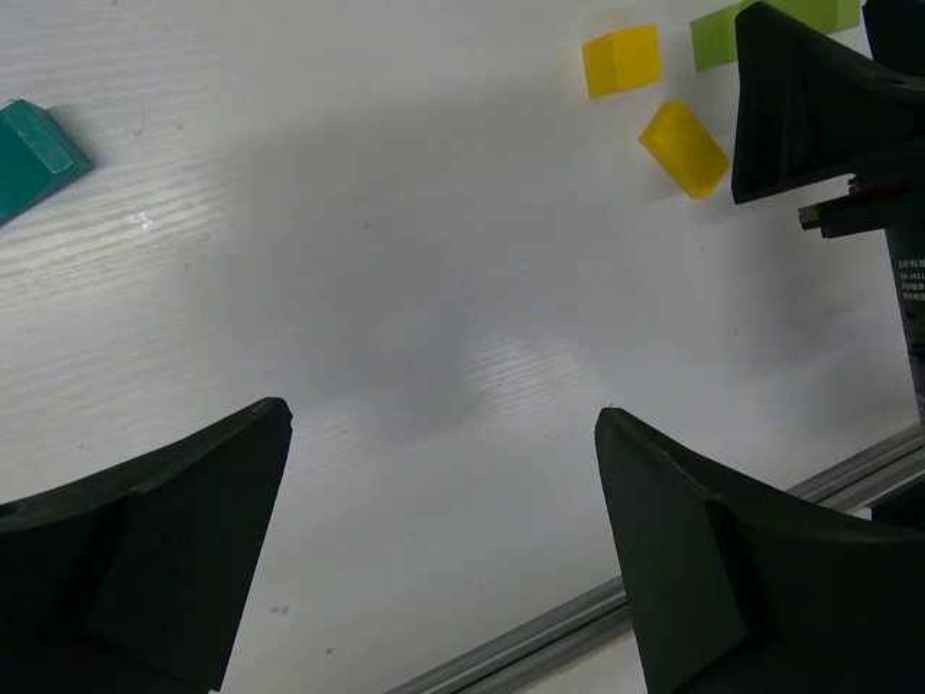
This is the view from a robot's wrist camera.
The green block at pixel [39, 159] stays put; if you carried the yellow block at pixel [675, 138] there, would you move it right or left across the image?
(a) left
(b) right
(a) left

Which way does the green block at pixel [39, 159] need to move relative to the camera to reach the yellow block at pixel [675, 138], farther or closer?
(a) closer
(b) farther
(b) farther

